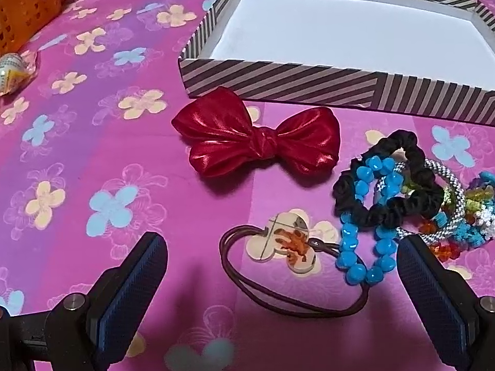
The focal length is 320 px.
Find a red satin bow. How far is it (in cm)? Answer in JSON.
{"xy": [258, 142], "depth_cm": 19.0}
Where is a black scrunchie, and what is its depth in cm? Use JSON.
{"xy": [389, 188], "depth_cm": 17.5}
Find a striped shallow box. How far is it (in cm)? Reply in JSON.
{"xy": [362, 87], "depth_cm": 21.8}
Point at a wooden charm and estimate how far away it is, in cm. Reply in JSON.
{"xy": [286, 245], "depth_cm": 16.2}
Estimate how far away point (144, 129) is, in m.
0.225
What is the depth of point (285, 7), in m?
0.349
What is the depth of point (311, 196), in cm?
18.9
